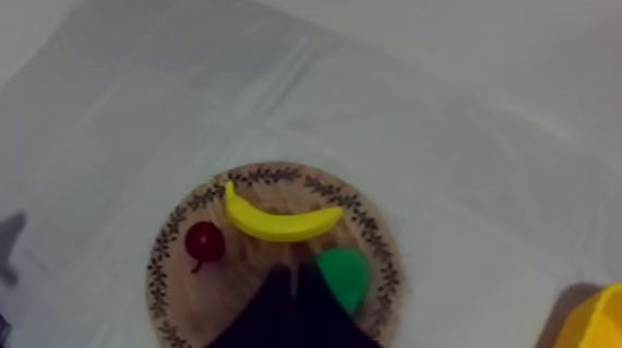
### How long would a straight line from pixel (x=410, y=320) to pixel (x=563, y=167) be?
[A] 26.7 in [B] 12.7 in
B

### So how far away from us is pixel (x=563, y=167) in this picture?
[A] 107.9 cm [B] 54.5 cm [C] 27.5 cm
B

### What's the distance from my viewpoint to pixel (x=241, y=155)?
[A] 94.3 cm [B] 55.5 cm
B

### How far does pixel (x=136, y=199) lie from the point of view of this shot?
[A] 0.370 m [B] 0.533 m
B

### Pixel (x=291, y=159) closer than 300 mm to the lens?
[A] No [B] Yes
A

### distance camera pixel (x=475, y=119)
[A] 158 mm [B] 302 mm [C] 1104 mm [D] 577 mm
D

